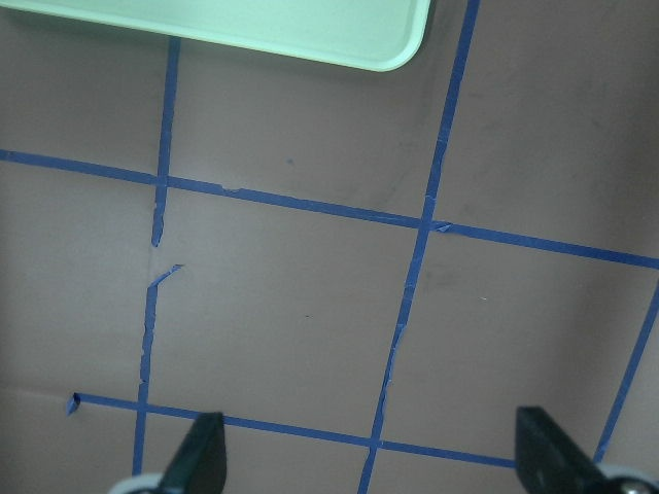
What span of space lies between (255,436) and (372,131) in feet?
1.086

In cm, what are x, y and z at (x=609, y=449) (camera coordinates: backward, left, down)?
(-50.1, -29.3, 21.2)

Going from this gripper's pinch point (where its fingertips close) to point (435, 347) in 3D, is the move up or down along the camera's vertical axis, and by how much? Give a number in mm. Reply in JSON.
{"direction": "down", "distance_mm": 40}

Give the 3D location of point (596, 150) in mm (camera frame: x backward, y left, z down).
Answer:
(-425, -237, -87)

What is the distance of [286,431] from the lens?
19.61 inches

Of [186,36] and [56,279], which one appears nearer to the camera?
[186,36]

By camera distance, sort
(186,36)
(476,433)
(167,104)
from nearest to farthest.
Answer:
(186,36) < (167,104) < (476,433)

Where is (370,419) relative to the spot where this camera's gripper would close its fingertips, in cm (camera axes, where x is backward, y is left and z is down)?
(-33.3, -2.8, 11.9)

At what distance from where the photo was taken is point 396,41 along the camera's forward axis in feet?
1.318

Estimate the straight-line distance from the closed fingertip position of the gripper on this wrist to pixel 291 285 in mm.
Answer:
303

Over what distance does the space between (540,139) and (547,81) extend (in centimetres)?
4.9

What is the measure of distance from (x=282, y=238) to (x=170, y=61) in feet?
0.593

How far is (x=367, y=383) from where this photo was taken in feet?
1.586

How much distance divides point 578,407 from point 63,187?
0.546 metres

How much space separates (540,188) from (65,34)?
0.435 m

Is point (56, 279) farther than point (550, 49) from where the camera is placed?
Yes

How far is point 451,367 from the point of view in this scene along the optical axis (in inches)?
18.84

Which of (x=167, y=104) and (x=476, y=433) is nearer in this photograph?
(x=167, y=104)

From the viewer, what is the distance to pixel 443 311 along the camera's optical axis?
1.521 feet

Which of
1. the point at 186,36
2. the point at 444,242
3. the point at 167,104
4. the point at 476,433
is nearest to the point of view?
the point at 186,36

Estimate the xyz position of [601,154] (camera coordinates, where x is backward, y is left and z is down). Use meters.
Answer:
(-0.425, -0.242, -0.084)

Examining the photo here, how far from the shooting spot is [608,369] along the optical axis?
0.478 m

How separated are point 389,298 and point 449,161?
5.52 inches

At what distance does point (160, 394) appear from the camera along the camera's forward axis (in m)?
0.488

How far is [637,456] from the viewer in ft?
1.650

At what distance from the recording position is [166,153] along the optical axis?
1.404 feet

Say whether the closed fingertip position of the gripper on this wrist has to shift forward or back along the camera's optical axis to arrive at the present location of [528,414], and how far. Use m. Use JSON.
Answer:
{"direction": "back", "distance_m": 0.022}
